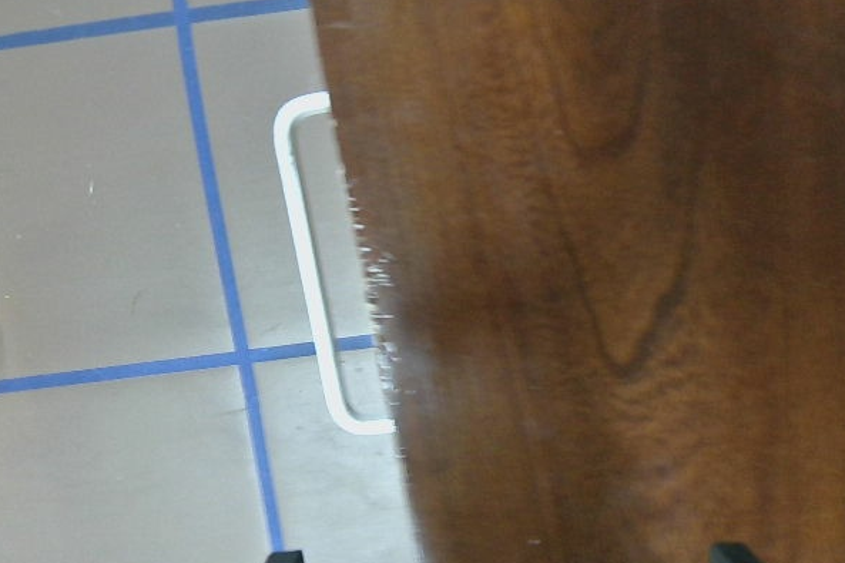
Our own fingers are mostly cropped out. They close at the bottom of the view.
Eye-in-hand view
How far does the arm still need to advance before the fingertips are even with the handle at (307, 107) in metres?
0.169 metres.

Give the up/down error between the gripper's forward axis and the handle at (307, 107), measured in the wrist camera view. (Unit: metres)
Up 0.142 metres.

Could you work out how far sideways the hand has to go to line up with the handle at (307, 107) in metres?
Left 0.082 metres.

